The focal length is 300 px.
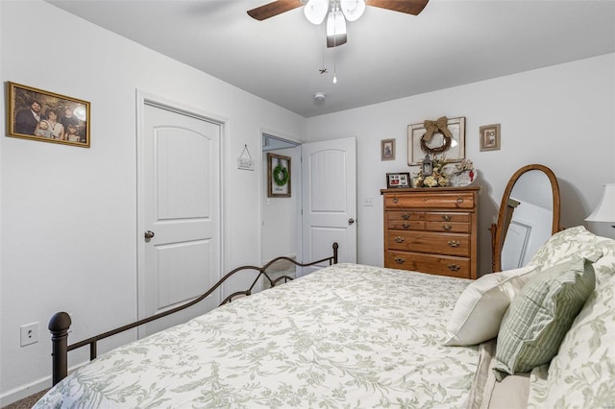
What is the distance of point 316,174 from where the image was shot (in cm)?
403

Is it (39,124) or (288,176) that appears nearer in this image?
(39,124)

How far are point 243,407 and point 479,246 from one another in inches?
119

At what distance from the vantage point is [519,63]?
2.68 meters

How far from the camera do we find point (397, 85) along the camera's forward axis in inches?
124

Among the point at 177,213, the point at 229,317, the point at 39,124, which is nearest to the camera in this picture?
the point at 229,317

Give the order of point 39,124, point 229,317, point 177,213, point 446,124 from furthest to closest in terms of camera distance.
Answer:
point 446,124
point 177,213
point 39,124
point 229,317

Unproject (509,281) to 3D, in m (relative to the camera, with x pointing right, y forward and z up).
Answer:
(0.73, 1.09, -0.28)

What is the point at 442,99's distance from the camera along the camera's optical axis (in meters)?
3.29

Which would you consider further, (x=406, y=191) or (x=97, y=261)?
(x=406, y=191)

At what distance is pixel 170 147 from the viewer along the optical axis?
8.61ft

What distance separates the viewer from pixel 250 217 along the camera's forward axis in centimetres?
333

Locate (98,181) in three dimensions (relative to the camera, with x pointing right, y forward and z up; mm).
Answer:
(-1451, 2084, 157)

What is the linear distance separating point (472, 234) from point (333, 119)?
228 cm

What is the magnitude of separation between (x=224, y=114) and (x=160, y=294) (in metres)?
1.79

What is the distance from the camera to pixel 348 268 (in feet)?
7.63

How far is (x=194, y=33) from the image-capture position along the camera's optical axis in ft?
7.11

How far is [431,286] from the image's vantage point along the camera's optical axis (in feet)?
5.99

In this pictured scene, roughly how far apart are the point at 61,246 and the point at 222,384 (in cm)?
171

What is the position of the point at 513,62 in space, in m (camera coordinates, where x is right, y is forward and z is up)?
(1.82, 2.66, 1.25)

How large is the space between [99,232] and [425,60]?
2.89 meters

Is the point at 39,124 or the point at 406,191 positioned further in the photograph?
the point at 406,191

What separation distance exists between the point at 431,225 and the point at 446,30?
5.42 ft
